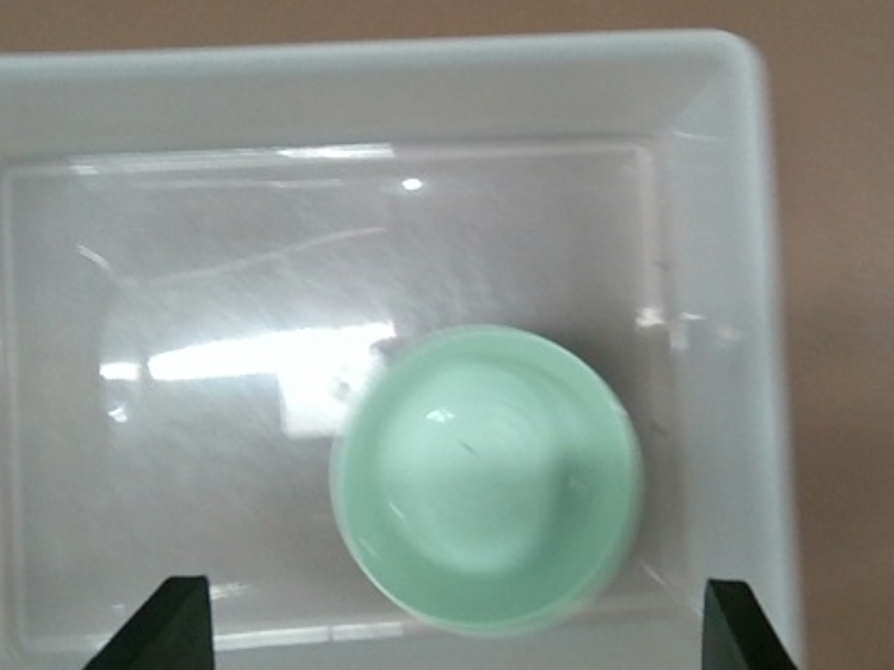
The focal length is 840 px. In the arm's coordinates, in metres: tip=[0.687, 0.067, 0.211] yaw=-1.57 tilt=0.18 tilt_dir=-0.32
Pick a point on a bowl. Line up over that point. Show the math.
Bowl: at (487, 479)
Going straight down, the gripper lands at: (463, 490)
Gap right in the image ≈ 0.011 m
Gap up in the image ≈ 0.005 m
Image right, in the arm's axes = (cos(yaw), sin(yaw)) = (cos(-1.57), sin(-1.57)) = (0.001, -1.000)
Image up, in the arm's axes = (-sin(yaw), cos(yaw)) = (1.000, 0.001)
Move = gap right × image right + gap up × image up = 0.011 × (0.001, -1.000) + 0.005 × (1.000, 0.001) = (0.005, -0.011) m
New position = tip + move = (0.687, 0.067) + (0.005, -0.011) = (0.692, 0.056) m
Distance to move = √(0.005² + (-0.011)²) = 0.012 m
Lined up before moving (within 0.02 m)? 0.012 < 0.02, so yes
